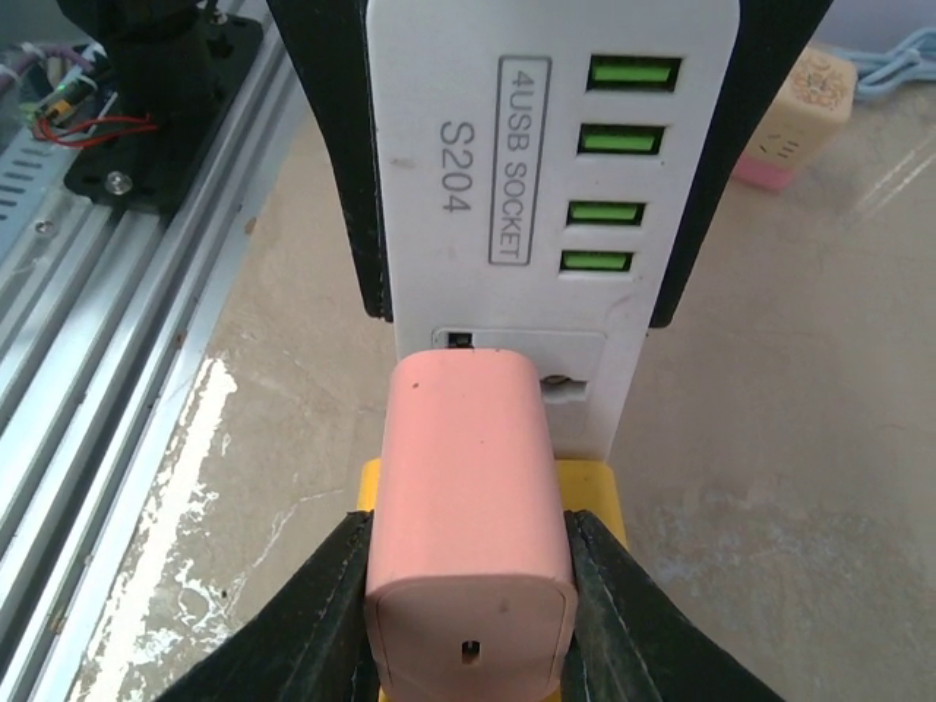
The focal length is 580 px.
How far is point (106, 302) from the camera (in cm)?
33.3
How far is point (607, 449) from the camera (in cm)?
13.4
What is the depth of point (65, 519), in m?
0.280
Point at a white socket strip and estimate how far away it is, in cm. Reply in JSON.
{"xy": [486, 101], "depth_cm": 8.4}
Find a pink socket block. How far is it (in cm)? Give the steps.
Pixel: (473, 598)
Edge pixels: (373, 525), (563, 525)
Size in pixels = 563 - 373 = 190 px
Physical size ≈ 2.4 cm
Depth = focal length × physical size / size in pixels = 580 × 2.4 / 190 = 7.3 cm
